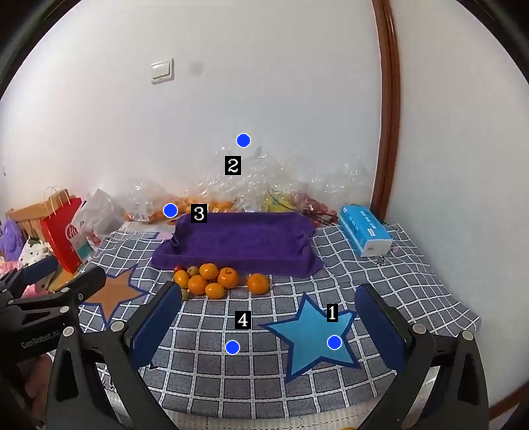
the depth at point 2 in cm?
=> 63.6
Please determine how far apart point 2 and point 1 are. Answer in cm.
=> 61.9
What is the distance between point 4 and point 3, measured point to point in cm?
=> 51.8
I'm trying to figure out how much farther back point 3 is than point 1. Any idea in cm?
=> 36.3
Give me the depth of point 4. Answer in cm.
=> 27.0
